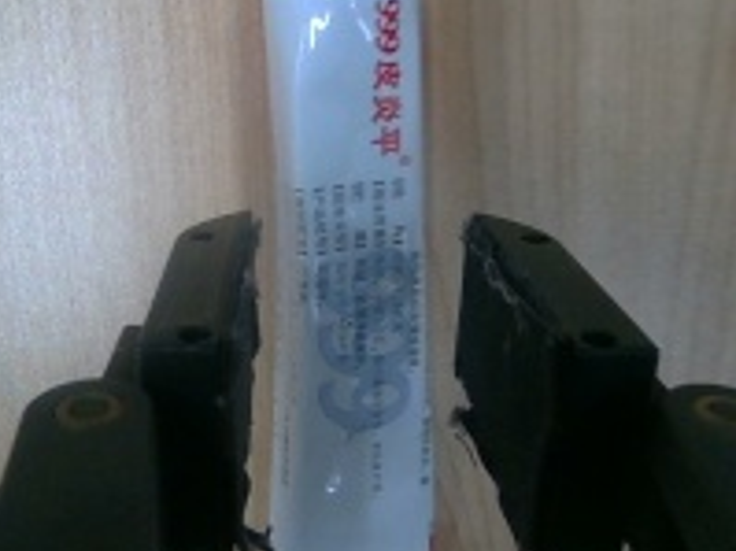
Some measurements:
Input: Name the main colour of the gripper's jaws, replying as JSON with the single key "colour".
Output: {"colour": "black"}
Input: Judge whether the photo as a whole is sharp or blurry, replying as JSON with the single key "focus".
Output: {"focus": "blurry"}
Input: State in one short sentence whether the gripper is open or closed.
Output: The gripper is open.
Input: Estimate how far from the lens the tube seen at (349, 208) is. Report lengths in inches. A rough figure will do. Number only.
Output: 5
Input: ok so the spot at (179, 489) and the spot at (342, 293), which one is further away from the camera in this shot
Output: spot at (342, 293)
